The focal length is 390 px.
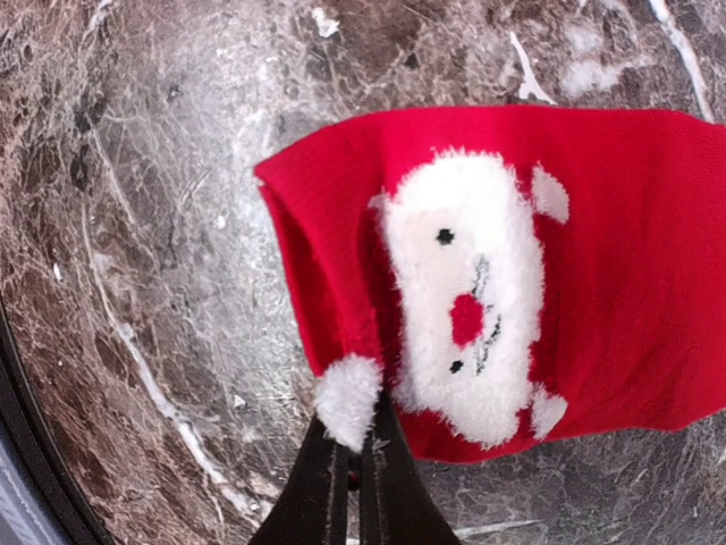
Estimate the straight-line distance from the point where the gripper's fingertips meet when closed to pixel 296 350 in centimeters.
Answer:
2.1

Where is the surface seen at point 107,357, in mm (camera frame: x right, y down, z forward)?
(-75, 26, 102)

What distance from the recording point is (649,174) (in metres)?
0.06

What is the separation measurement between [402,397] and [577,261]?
47 millimetres

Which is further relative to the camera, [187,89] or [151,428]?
[151,428]

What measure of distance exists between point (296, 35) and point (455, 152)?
0.144ft

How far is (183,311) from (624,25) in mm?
131

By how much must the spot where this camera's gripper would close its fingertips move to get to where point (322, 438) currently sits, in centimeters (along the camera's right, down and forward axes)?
(-0.6, -0.3, -2.0)

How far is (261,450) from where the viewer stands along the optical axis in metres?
0.10

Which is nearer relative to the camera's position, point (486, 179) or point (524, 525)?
point (486, 179)

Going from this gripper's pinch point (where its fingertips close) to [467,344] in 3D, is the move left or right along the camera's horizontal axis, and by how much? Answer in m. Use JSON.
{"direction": "right", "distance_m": 0.023}

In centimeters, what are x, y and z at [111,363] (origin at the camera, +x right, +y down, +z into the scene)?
(-7.4, 2.8, 10.2)

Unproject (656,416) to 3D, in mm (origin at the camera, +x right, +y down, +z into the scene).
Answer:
(78, 37, 74)

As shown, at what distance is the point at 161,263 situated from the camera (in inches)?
3.60

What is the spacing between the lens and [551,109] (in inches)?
2.69

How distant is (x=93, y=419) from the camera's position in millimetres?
110

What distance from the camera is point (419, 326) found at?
7.6 centimetres

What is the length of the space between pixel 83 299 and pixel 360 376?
0.09 meters

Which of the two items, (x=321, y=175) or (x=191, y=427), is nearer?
(x=321, y=175)

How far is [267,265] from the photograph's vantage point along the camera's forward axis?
88 millimetres

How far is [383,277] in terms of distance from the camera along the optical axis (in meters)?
0.07

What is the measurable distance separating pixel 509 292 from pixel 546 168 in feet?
0.09

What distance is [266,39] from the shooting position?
0.248 ft

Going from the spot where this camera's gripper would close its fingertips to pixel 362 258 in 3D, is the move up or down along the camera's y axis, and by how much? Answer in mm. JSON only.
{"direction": "up", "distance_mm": 33}

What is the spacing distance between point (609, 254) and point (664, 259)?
14 mm
